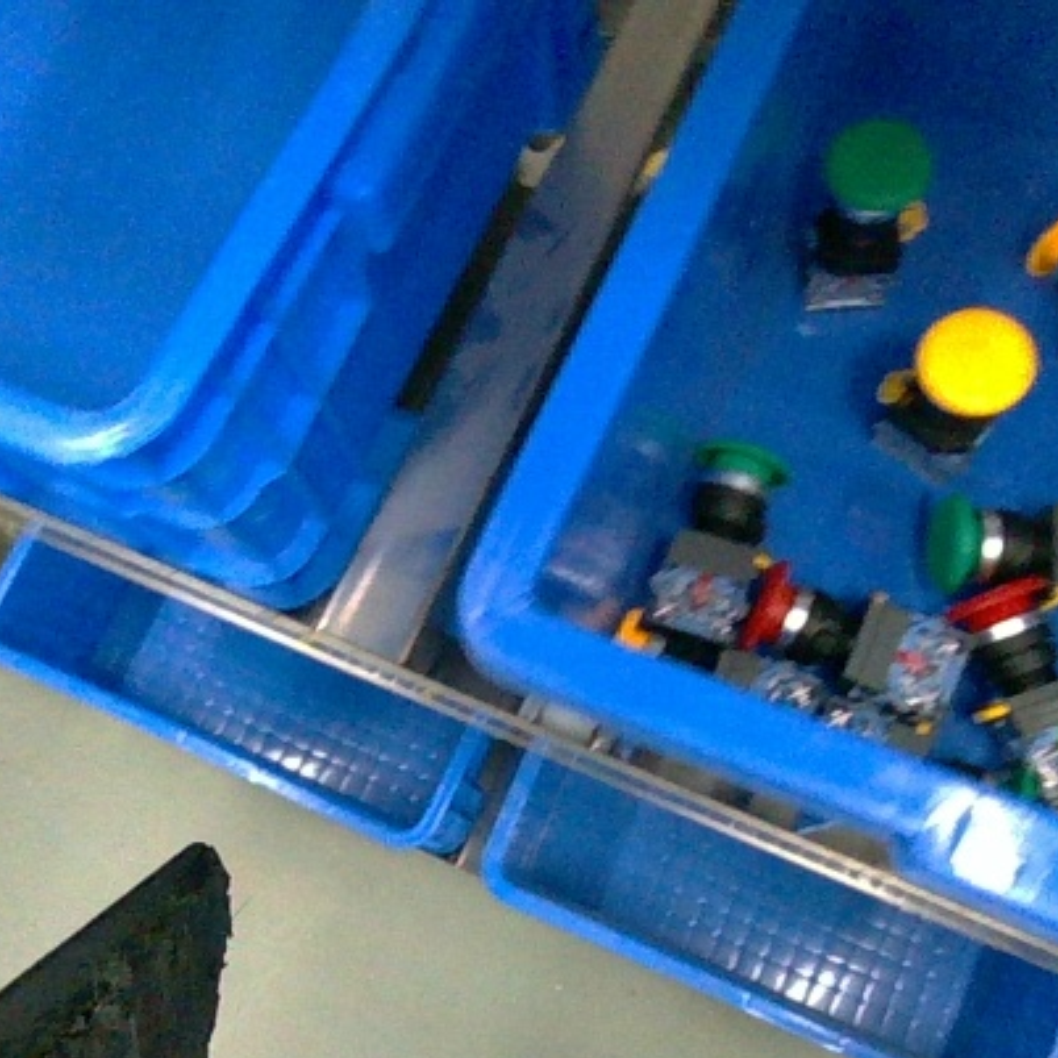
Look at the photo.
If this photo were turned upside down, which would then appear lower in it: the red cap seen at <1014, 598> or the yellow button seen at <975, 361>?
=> the yellow button
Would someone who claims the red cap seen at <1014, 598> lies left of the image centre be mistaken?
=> yes
